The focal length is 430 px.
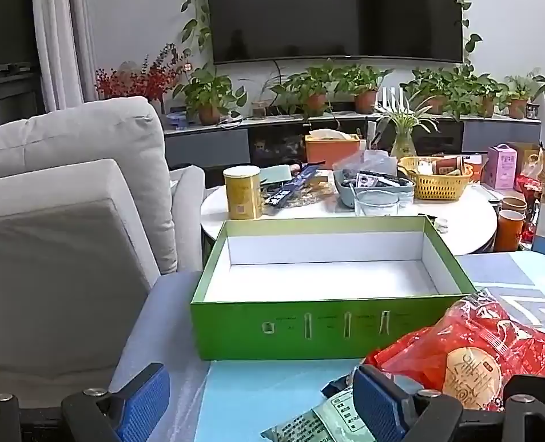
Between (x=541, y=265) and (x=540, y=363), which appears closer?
(x=540, y=363)

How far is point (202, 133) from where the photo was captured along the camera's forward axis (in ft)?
7.856

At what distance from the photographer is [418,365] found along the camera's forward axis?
0.973ft

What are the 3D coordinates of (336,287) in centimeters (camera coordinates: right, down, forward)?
(8.0, 8.2, 52.4)

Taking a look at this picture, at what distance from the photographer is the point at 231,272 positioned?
57.1 centimetres

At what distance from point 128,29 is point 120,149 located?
2.131 meters

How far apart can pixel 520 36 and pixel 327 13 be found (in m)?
1.428

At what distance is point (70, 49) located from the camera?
203.7 centimetres

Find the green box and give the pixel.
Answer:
(329, 289)

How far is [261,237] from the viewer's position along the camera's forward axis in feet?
1.885

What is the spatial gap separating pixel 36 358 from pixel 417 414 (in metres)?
0.863

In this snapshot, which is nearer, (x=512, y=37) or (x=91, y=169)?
(x=91, y=169)

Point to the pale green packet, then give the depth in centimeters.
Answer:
(329, 438), 24.9 centimeters

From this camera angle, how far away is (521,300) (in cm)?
46.3

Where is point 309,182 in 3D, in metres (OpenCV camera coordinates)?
(0.099, -0.104, 1.146)

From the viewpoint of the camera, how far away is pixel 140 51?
2363 millimetres

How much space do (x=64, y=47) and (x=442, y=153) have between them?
229.1 centimetres

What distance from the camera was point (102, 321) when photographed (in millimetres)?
672

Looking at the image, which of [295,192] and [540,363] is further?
[295,192]
